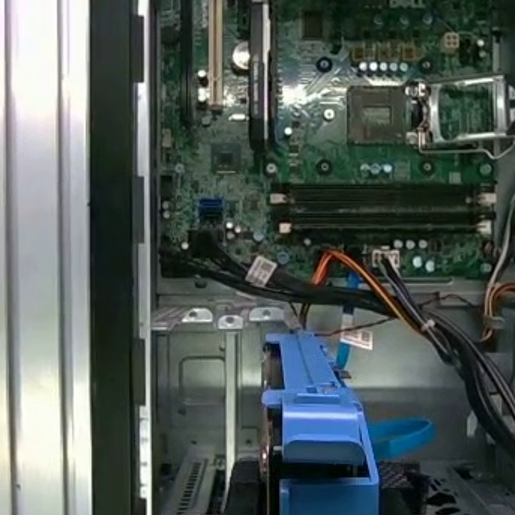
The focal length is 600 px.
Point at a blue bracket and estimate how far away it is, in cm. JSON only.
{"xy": [329, 479], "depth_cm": 12.6}
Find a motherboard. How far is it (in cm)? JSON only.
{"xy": [332, 99], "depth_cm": 43.4}
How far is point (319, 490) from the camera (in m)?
0.125
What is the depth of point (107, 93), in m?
0.274
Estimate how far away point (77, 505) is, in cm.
44.6
